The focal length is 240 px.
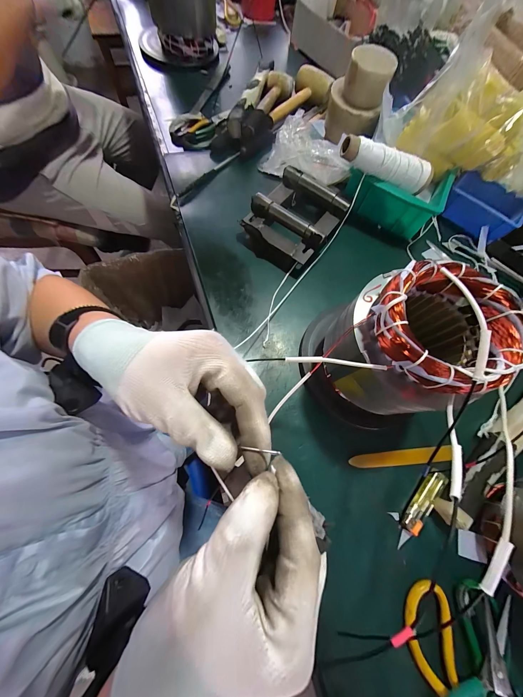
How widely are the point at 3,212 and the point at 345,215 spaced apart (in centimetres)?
87.9

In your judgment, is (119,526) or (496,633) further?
(496,633)

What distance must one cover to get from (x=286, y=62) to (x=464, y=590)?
1190mm

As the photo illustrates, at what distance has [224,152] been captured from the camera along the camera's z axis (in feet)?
1.61

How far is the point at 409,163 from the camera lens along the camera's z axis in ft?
1.30

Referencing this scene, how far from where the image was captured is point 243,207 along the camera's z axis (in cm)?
44.2

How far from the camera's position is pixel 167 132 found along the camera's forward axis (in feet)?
1.71

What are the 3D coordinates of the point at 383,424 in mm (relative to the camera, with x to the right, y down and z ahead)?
(172, 107, 336)

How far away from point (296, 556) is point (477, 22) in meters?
0.62

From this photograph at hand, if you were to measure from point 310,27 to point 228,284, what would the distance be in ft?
2.59

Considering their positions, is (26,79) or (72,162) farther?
(72,162)

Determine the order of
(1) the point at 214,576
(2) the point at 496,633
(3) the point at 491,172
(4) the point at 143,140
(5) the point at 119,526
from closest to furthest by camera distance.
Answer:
(1) the point at 214,576
(5) the point at 119,526
(2) the point at 496,633
(3) the point at 491,172
(4) the point at 143,140

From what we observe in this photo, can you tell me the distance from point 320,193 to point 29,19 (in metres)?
0.60

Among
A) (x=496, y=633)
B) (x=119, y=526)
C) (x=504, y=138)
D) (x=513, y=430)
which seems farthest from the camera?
(x=504, y=138)

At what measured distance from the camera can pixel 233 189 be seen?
45.2 cm

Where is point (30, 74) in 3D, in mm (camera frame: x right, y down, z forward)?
(-447, -529, 460)

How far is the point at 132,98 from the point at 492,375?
1912mm

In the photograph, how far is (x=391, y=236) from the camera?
46.9 centimetres

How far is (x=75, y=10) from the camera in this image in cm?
44.7

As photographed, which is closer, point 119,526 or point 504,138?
point 119,526

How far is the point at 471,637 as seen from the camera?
0.26 metres

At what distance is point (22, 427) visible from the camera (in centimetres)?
16.5

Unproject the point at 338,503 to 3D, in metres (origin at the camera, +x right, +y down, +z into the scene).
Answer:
(0.099, 0.198, 0.304)
